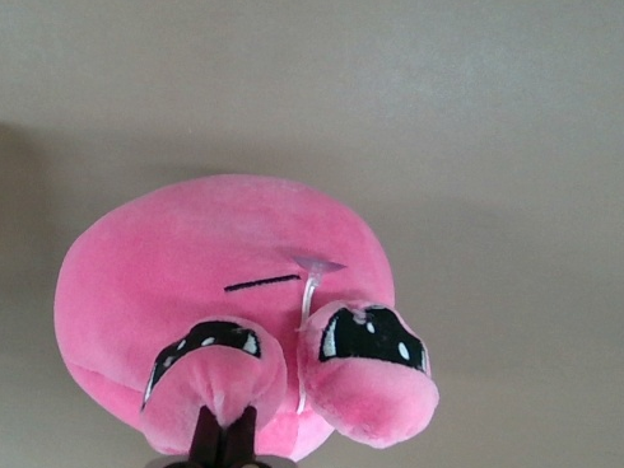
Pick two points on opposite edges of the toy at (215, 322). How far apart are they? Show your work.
True size ≈ 15.0 cm
Opposite edges: (59, 344), (392, 298)
Size in pixels = √((392 − 59)² + (344 − 298)²) = 336 px
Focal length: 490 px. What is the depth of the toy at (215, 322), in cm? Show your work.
Depth = focal length × true size / size in pixels = 490 × 15.0 / 336 = 21.9 cm
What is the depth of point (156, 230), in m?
0.222
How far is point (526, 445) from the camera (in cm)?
49.3
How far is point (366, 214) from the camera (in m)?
0.452
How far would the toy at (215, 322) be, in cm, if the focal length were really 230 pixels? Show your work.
Depth = focal length × true size / size in pixels = 230 × 15.0 / 336 = 10.3 cm
